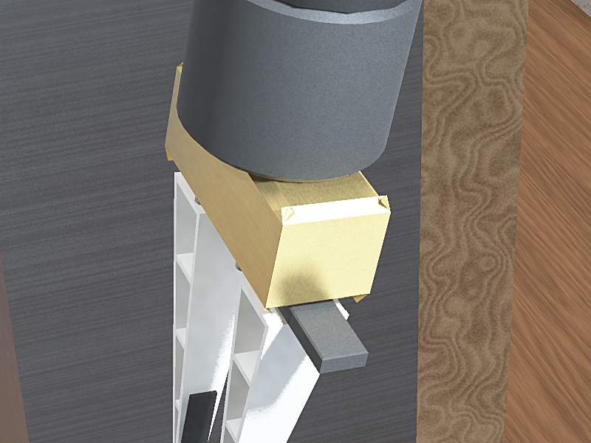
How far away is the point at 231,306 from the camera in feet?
1.783

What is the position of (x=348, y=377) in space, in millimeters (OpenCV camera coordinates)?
(37, 109, 1132)

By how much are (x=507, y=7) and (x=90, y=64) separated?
0.639 m

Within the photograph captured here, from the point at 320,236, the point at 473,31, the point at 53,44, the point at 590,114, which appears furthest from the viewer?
the point at 590,114

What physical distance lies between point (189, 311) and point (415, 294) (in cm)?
58.8

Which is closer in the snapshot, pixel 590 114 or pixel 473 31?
pixel 473 31

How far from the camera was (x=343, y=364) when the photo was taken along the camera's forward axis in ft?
1.513

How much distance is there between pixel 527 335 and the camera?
1.983 meters

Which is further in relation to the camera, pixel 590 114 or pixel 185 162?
pixel 590 114

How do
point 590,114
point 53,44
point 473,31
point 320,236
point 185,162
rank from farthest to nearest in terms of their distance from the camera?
point 590,114
point 473,31
point 53,44
point 185,162
point 320,236

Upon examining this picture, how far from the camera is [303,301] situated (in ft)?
1.540

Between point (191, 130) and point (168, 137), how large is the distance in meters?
0.058

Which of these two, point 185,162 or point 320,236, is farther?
point 185,162

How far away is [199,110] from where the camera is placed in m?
0.456

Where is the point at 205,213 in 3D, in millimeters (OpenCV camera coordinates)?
(-29, -2, 513)

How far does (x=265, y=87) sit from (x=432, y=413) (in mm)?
1312

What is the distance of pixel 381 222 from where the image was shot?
463 millimetres

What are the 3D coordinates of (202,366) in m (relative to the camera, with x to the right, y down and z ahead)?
(-0.032, 0.050, 0.556)

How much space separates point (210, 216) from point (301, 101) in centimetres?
6.8

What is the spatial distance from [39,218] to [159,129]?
0.091m

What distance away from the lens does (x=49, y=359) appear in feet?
3.407

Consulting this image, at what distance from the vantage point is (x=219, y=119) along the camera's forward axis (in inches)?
17.76

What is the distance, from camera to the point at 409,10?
439 mm
